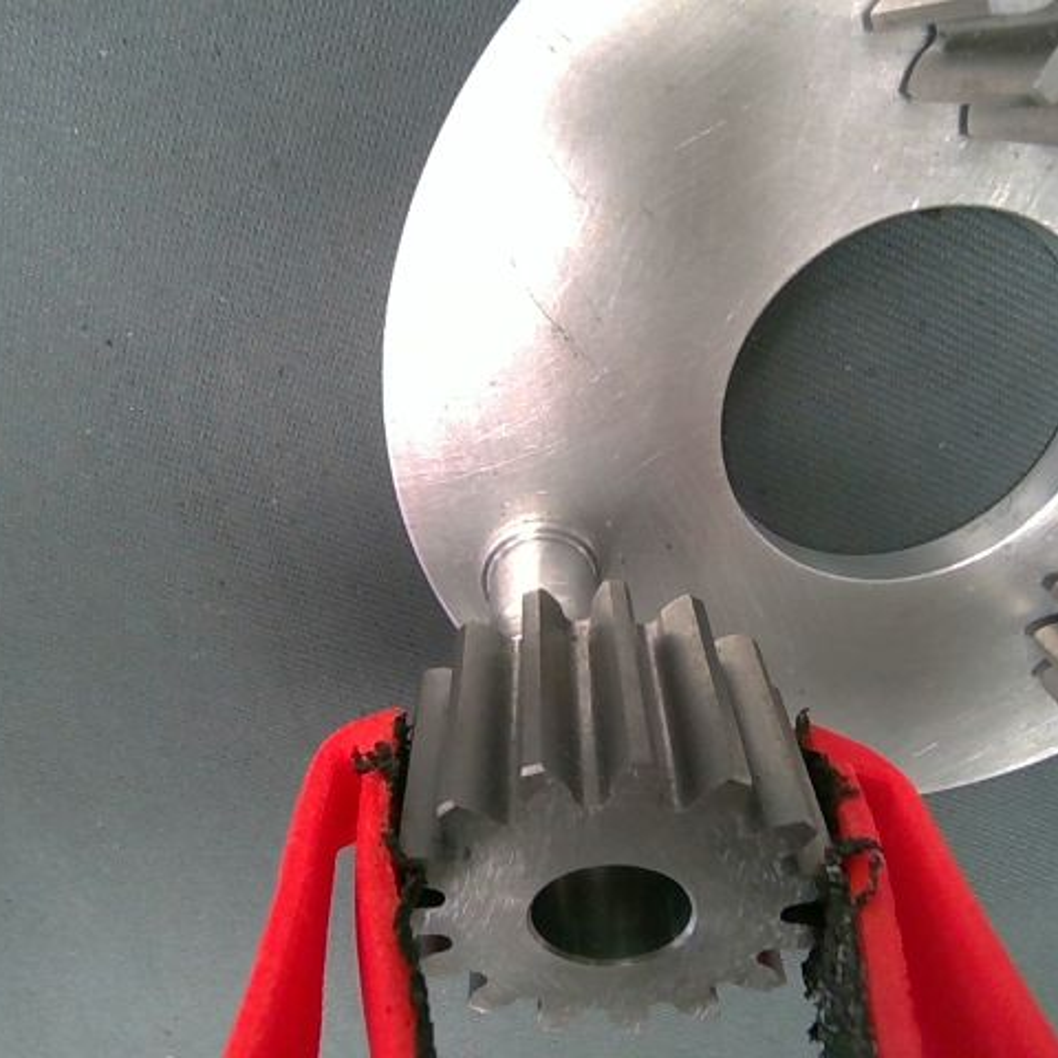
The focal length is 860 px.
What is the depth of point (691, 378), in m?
0.11
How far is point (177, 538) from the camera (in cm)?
12.7
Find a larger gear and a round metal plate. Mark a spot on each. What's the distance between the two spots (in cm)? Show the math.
Larger gear: pixel (613, 827), depth ≈ 7.4 cm
Round metal plate: pixel (646, 164), depth ≈ 9.9 cm
Difference in the image plane ≈ 6.9 cm
Depth difference = 9.9 - 7.4 = 2.5 cm
Distance = sqrt(difference in the image plane^2 + depth difference^2) = sqrt(6.9^2 + 2.5^2) = 7.3 cm
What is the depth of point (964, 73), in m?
0.09
